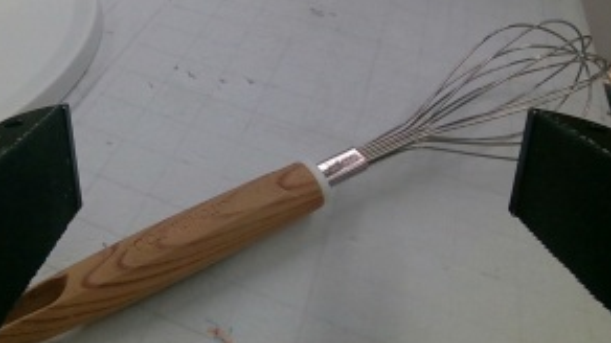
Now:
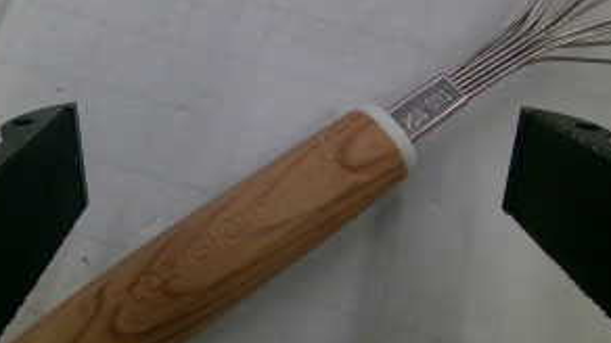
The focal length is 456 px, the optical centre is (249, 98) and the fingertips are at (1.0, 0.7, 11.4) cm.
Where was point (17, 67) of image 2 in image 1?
[85, 128]
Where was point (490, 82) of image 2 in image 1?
[384, 154]
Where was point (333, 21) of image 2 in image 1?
[293, 123]
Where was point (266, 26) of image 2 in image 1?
[248, 122]
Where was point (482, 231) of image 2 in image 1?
[386, 262]
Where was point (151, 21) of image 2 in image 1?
[175, 112]
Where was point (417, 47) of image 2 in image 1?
[347, 142]
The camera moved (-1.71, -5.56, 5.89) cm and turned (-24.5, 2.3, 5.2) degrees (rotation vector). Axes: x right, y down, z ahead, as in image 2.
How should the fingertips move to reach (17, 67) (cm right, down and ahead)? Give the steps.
Same point in image 1: (85, 128)
Lens distortion: small
With the camera's turn undone = (85, 128) rotated by (24.5, -2.3, -5.2) degrees = (48, -58)
Shift in y = -58 - 67 = -125 px
Pixels from centre = -58 - 98 = -156 px
Depth = (focal length * move down - pixels from centre * move ahead) / shift = (456 * (-5.56) - (-156) * 5.89) / (-125) = (-2535.36 - (-918.84)) / (-125) = -1616.52 / (-125) = 12.9 cm
Right of the camera = (x - centre x) * depth / focal length = (17 - 249) * 12.9 / 456 = -6.6 cm
Down from the camera = (y - centre y) * depth / focal length = (67 - 98) * 12.9 / 456 = -0.9 cm
From the fingertips = (right, down, depth) - fingertips = (-6.6, -0.9, 12.9) - (1.0, 0.7, 11.4) = (-7.6, -1.6, 1.5) cm
If I closed now, would that point be between the fingertips? no
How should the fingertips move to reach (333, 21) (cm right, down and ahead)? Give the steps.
Same point in image 1: (293, 123)
Lens distortion: small
With the camera's turn undone = (293, 123) rotated by (24.5, -2.3, -5.2) degrees = (270, -84)
Shift in y = -84 - 21 = -105 px
Pixels from centre = -84 - 98 = -182 px
Depth = (focal length * move down - pixels from centre * move ahead) / shift = (456 * (-5.56) - (-182) * 5.89) / (-105) = (-2535.36 - (-1071.98)) / (-105) = -1463.38 / (-105) = 13.9 cm
Right of the camera = (x - centre x) * depth / focal length = (333 - 249) * 13.9 / 456 = 2.6 cm
Down from the camera = (y - centre y) * depth / focal length = (21 - 98) * 13.9 / 456 = -2.3 cm
From the fingertips = (right, down, depth) - fingertips = (2.6, -2.3, 13.9) - (1.0, 0.7, 11.4) = (1.6, -3.0, 2.5) cm
If I closed now, would that point be between the fingertips? no
